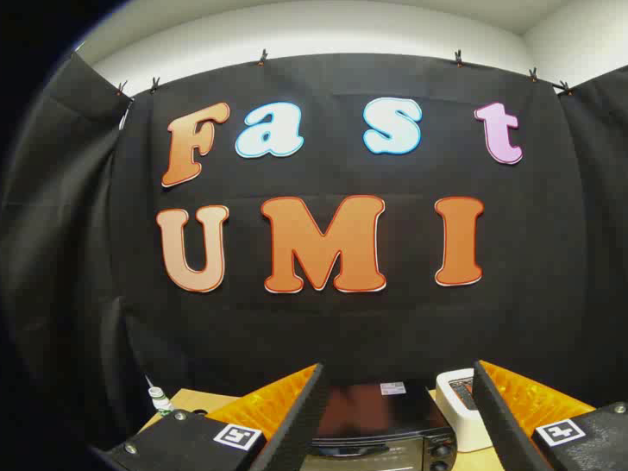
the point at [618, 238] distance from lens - 53.7 centimeters
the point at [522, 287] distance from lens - 69.4 centimeters
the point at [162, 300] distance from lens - 88.8 centimeters
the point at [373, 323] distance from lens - 75.3 centimeters
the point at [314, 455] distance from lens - 27.9 centimeters
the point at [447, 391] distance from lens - 43.4 centimeters
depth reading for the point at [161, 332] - 88.4 centimeters
